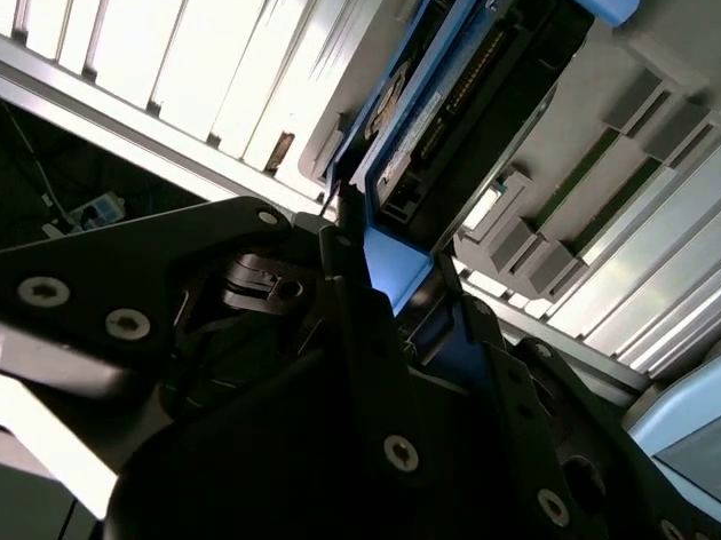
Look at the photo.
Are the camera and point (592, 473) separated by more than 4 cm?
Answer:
yes
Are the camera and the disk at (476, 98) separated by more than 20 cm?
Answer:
no
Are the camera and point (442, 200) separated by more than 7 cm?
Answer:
yes
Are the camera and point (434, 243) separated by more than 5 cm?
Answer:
yes
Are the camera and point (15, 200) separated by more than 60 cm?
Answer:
yes
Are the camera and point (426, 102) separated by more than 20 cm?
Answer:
no
